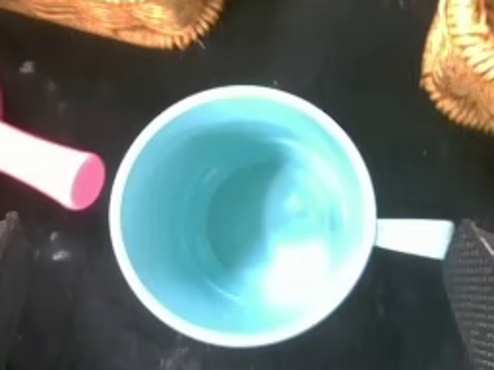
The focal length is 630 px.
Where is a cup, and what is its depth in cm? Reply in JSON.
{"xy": [247, 212], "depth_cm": 27.9}
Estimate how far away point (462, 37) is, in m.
0.196
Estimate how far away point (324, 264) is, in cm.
27.0
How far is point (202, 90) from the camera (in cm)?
28.3
